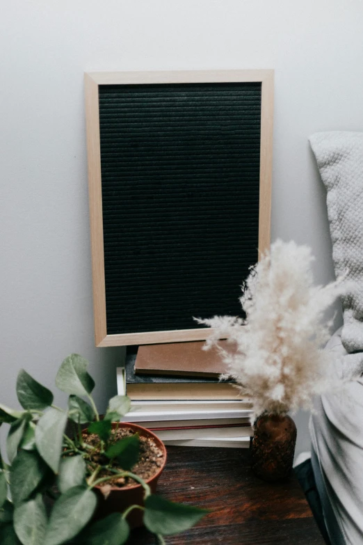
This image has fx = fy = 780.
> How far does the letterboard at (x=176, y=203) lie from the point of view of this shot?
131.1 cm
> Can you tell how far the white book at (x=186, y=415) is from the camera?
124.2 cm
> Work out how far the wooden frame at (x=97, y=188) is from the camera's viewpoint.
127.6 cm
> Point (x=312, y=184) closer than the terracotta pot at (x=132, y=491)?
No
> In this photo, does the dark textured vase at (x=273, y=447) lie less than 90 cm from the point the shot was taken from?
No
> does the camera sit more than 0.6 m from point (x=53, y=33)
Yes
